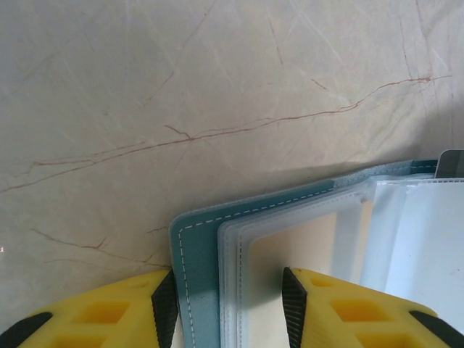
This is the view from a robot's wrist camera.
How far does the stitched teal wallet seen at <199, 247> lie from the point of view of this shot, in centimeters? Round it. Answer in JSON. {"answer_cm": 8}
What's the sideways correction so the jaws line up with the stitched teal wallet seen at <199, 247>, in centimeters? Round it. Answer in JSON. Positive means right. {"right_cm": -1}
